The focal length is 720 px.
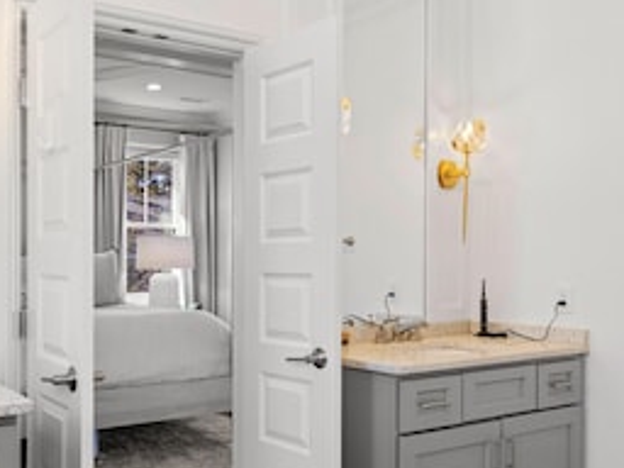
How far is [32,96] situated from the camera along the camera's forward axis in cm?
223

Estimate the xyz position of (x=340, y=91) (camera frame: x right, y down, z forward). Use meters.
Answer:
(0.08, -0.48, 2.53)

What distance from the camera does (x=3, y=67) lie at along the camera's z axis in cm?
229

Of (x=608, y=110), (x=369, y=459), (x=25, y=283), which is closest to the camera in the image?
(x=25, y=283)

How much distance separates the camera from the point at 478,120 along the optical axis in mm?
3840

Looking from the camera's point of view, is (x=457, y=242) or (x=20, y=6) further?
(x=457, y=242)

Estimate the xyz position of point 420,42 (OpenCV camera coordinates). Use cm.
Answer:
(48, -91, 367)

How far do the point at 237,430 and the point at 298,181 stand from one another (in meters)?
1.06

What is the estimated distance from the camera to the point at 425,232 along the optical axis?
144 inches

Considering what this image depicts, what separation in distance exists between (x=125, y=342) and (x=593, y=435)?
258 centimetres

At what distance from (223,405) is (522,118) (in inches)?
102

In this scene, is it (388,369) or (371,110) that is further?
(371,110)

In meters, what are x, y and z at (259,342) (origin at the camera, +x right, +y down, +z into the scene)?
(-0.21, 0.42, 2.82)

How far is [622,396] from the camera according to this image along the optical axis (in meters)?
3.36

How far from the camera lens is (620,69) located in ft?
11.3

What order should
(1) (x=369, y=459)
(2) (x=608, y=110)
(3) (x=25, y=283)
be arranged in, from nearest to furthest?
(3) (x=25, y=283), (1) (x=369, y=459), (2) (x=608, y=110)

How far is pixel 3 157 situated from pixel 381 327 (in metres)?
1.87

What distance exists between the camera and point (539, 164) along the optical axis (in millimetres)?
3669

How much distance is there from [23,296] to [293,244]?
38.5 inches

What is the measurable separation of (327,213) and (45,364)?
1071 millimetres

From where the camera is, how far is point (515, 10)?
3.79 m

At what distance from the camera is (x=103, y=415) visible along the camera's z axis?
432cm

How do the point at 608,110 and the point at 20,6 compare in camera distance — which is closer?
the point at 20,6
